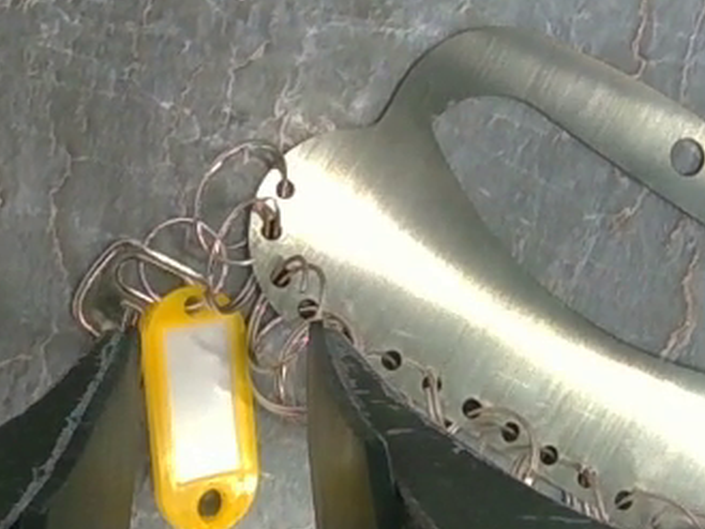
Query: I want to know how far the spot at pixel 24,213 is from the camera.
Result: 17.3 cm
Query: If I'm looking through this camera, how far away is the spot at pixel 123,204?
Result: 17.8 cm
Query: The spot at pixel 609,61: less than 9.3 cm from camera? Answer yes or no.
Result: no
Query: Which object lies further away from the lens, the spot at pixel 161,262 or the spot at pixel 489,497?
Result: the spot at pixel 161,262
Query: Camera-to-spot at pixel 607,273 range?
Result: 20.6 cm
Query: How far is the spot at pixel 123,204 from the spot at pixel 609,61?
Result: 10.7 cm
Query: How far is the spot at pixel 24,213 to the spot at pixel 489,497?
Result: 12.0 cm
